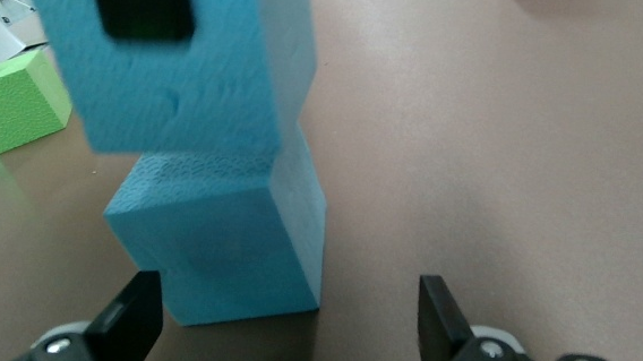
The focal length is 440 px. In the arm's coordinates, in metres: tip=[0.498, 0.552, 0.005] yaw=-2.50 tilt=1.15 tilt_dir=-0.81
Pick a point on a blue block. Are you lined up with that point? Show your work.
Blue block: pixel (231, 226)
Going straight down, the gripper lands at: (294, 283)
Offset right in the image ≈ -0.011 m
Offset up in the image ≈ -0.002 m
Image right, in the arm's axes = (cos(yaw), sin(yaw)) = (cos(-2.50), sin(-2.50)) = (-0.801, -0.598)
Image up, in the arm's axes = (-sin(yaw), cos(yaw)) = (0.598, -0.801)
Move = offset right * image right + offset up * image up = -0.011 * (-0.801, -0.598) + (-0.002) * (0.598, -0.801) = (0.008, 0.008) m
Target = tip + move = (0.498, 0.552) + (0.008, 0.008) = (0.506, 0.560) m
Length of the move = sqrt(0.008^2 + 0.008^2) = 0.011 m
Lined up (within 0.02 m)? 0.011 < 0.02, so yes
